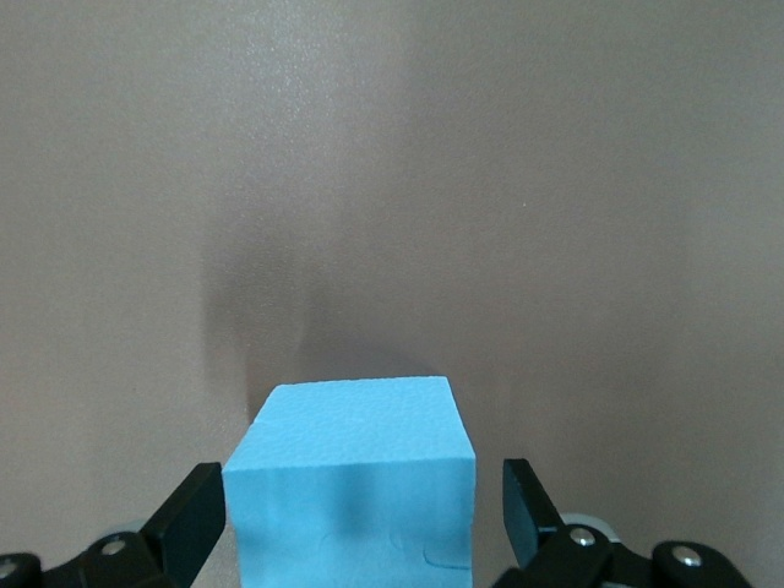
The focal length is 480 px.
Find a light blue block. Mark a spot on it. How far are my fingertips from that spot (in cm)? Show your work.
Where the fingertips would meet: at (363, 468), depth: about 16.4 cm
Light blue block: at (349, 478), depth: about 11.1 cm
Ahead = object depth - fingertip depth = 11.1 - 16.4 = -5.3 cm
Right of the fingertips: about 0.0 cm
Down from the fingertips: about -1.7 cm
Straight-line distance = sqrt(ahead^2 + right^2 + down^2) = sqrt((-5.3)^2 + 0.0^2 + (-1.7)^2) = 5.6 cm
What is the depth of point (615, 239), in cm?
16.3
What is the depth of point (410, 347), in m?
0.17
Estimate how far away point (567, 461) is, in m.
0.18
